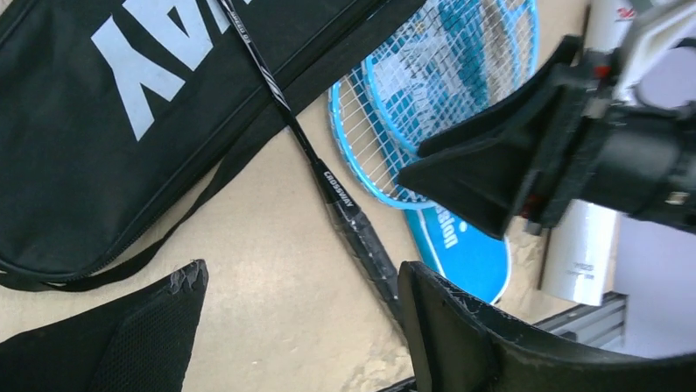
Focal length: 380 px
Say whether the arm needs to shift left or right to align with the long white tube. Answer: Should be right.
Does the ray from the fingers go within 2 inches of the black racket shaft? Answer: Nope
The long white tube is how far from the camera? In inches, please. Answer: Estimated at 17.3 inches.
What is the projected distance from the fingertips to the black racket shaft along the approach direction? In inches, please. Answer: 3.8 inches.
